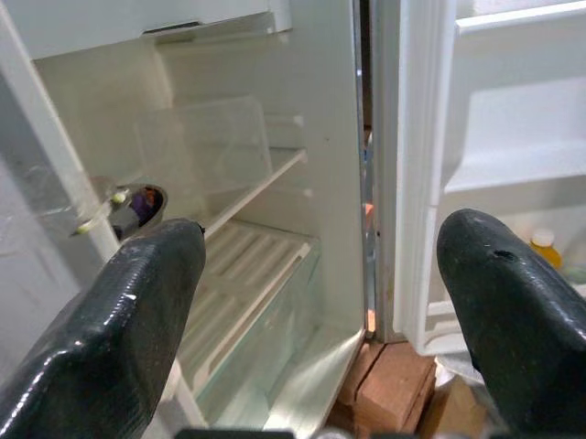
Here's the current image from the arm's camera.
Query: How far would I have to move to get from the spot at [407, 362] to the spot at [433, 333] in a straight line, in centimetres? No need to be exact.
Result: roughly 15 centimetres
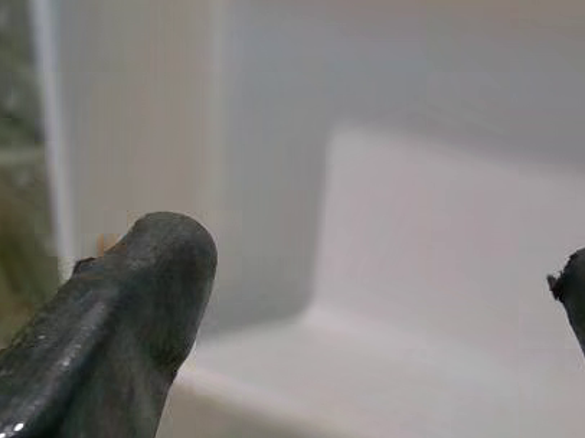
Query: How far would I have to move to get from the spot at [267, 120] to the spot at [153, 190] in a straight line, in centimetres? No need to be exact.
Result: roughly 6 centimetres
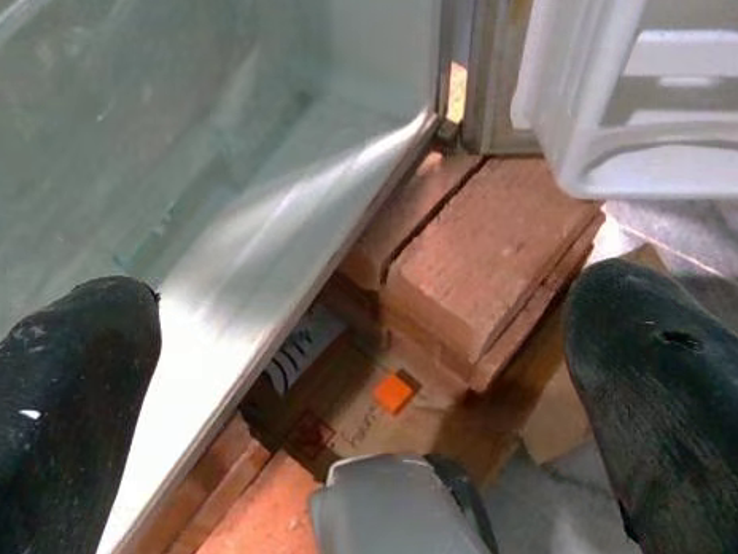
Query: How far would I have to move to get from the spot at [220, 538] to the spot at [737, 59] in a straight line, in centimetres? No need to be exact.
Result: roughly 48 centimetres
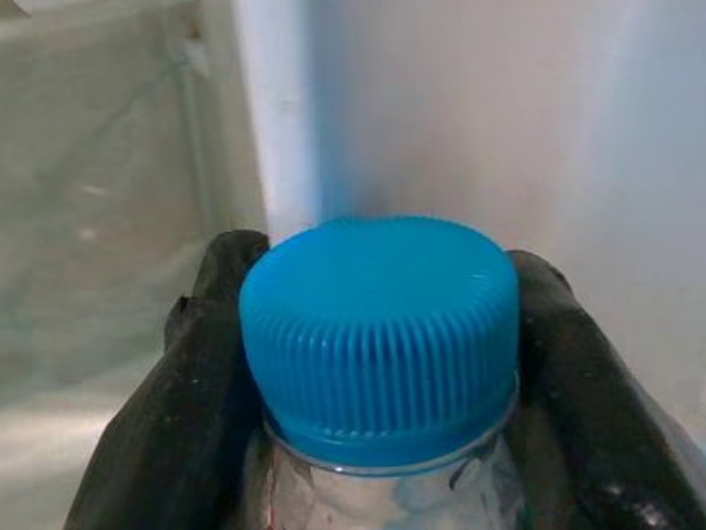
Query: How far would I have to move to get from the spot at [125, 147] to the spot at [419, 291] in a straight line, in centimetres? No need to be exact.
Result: roughly 24 centimetres
